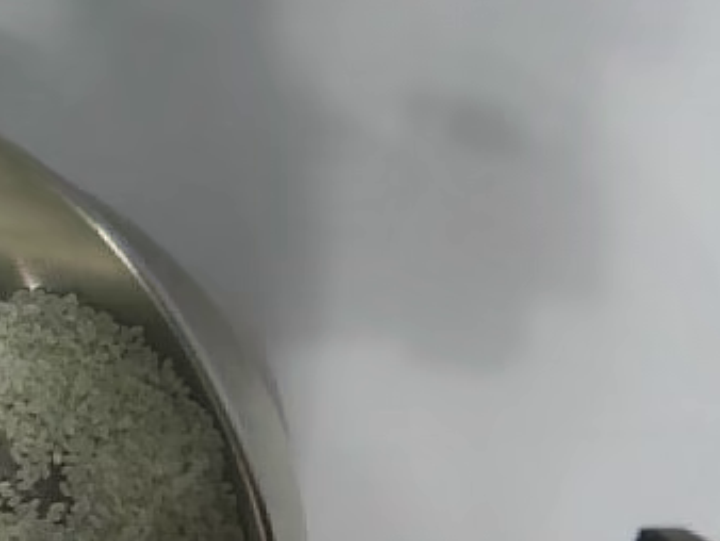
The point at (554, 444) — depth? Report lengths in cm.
24.7 cm
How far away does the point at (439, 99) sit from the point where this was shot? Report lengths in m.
0.256 m
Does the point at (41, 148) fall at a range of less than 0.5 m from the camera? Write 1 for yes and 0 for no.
1
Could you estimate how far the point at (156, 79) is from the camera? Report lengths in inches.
10.7 in
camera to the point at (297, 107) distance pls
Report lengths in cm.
26.3 cm
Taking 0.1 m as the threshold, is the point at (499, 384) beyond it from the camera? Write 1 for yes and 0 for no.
1
